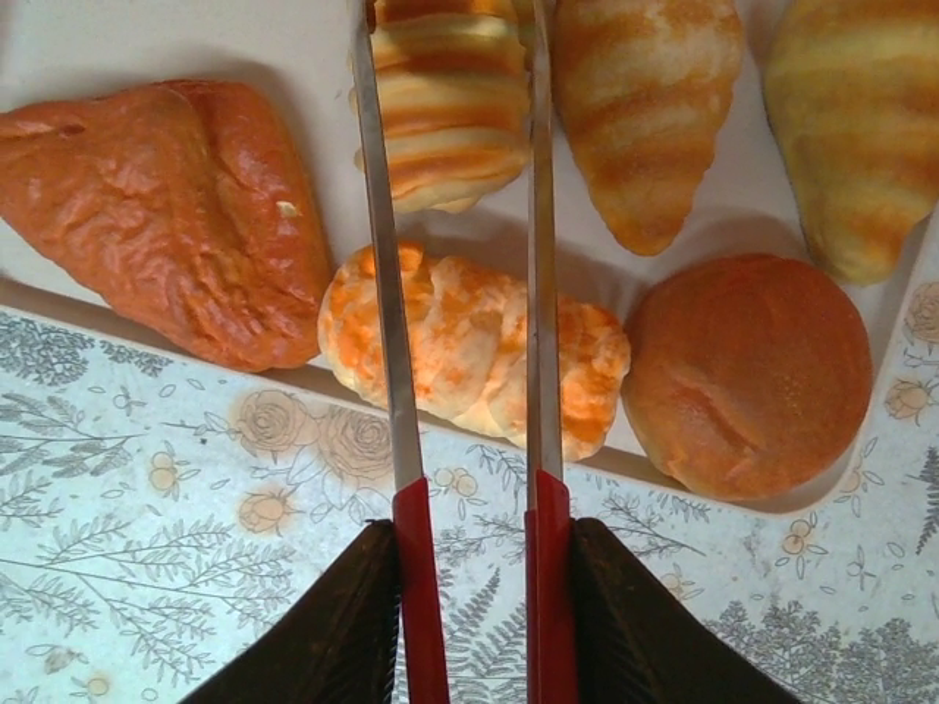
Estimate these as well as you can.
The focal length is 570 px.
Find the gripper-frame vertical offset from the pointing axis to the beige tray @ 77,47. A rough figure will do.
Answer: Up: 3 inches
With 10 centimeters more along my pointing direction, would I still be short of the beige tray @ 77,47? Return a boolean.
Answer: True
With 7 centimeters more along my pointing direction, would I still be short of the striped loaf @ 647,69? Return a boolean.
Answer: True
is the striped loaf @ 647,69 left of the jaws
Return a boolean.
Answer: False
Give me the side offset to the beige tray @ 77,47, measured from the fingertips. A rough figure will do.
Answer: Left: 6 inches
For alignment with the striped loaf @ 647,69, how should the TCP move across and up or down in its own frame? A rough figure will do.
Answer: Right: 2 inches, then up: 3 inches
